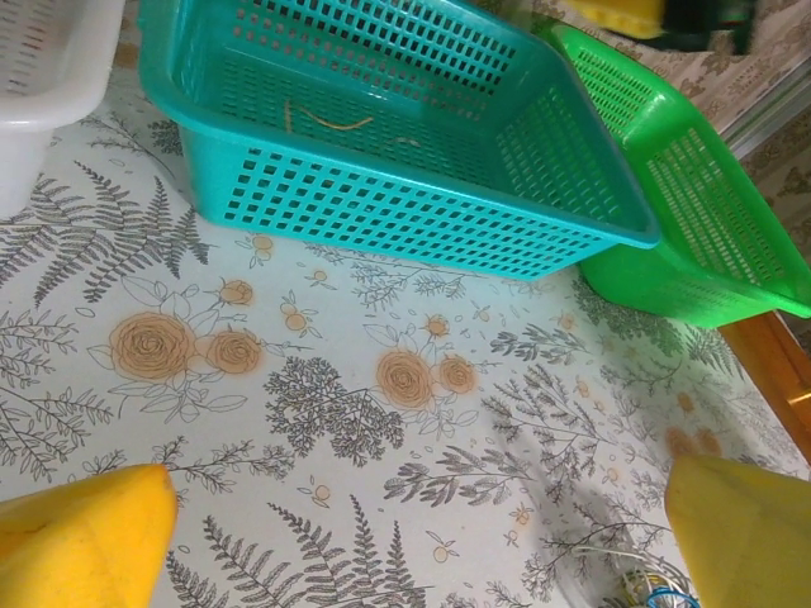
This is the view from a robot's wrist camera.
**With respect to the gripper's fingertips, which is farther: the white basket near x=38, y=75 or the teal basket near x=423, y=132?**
the teal basket

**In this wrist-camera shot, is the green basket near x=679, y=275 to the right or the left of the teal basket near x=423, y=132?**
right

